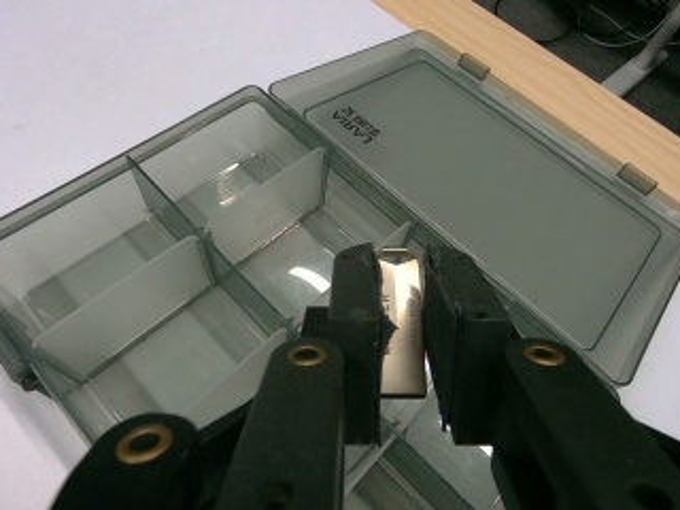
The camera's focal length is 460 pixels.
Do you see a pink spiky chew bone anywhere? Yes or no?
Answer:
no
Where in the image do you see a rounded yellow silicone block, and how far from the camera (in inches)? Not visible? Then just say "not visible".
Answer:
not visible
